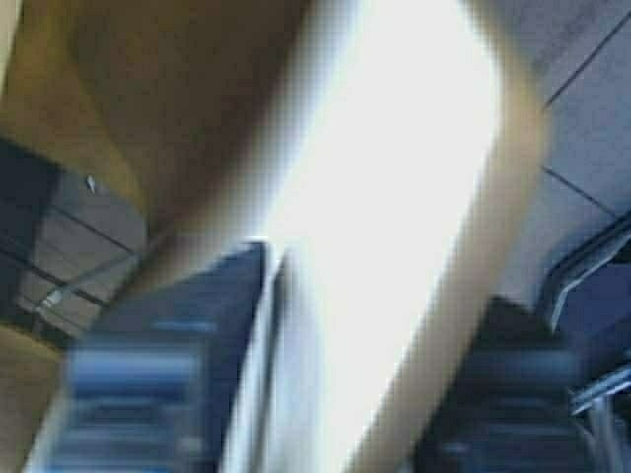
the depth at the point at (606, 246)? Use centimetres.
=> 98.9 centimetres
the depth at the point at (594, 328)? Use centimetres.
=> 108.4 centimetres
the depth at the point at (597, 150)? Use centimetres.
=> 89.2 centimetres
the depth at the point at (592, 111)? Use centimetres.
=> 86.0 centimetres
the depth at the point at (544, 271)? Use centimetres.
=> 103.7 centimetres
